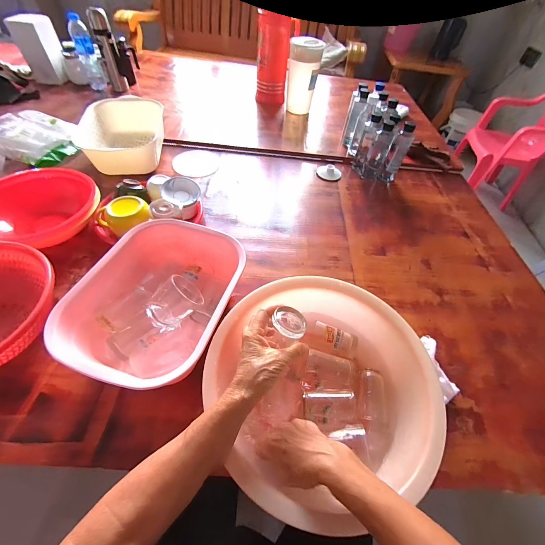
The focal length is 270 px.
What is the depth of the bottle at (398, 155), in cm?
82.8
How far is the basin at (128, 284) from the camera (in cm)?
47.2
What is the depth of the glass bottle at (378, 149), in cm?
82.3
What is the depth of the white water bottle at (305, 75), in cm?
106.0
